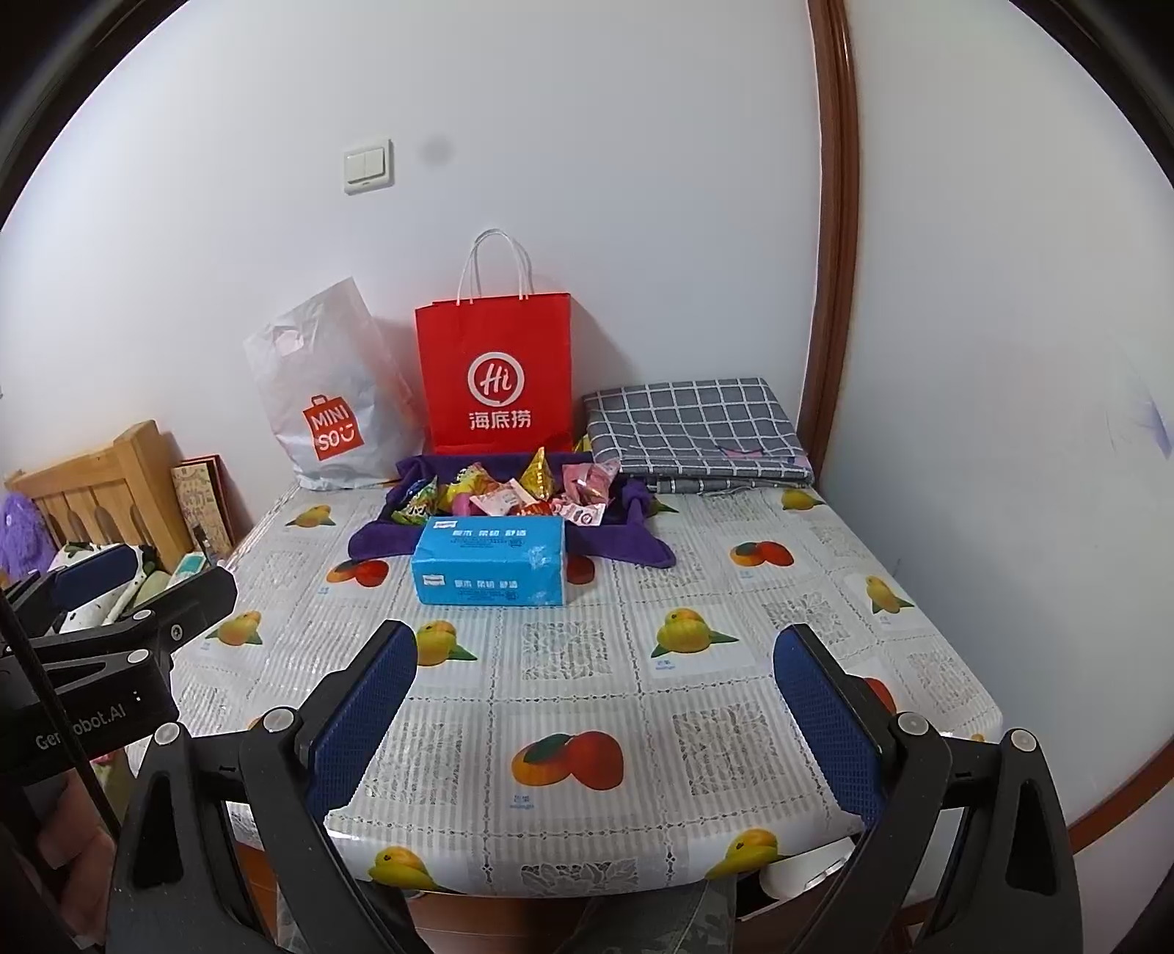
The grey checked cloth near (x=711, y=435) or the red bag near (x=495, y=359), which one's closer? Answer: The red bag is closer to the camera.
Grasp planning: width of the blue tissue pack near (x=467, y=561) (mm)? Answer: I'd estimate 94 mm.
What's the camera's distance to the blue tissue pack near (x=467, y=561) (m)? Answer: 0.428 m or so.
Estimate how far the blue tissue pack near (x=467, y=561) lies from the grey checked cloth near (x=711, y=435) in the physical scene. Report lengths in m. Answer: Somewhere around 0.462 m.
